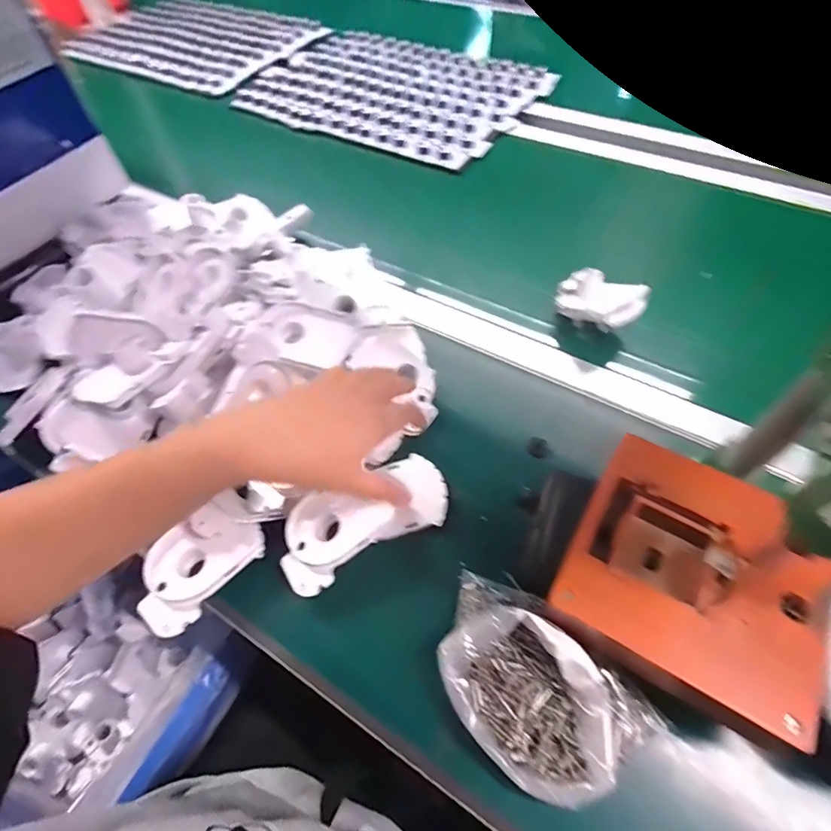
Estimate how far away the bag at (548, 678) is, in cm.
31.9
